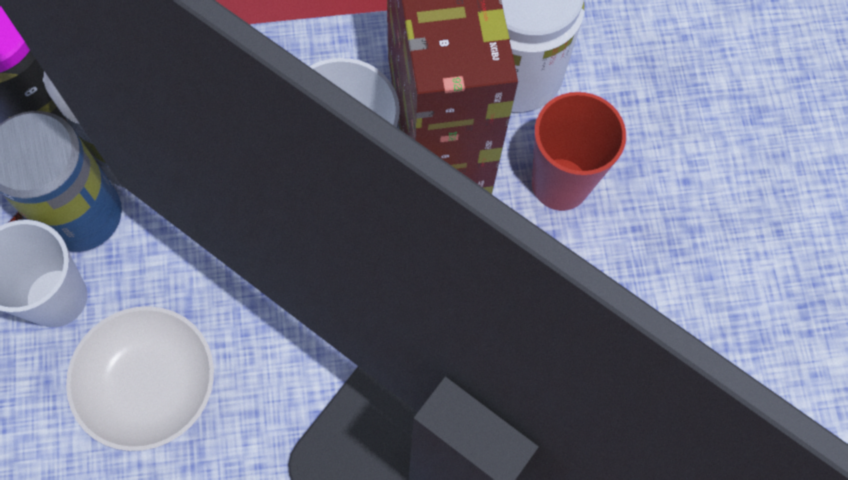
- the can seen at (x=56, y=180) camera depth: 68.1 cm
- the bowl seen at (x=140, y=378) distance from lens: 75.4 cm
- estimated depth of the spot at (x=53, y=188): 68.2 cm
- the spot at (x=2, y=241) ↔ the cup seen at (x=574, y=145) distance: 44.0 cm
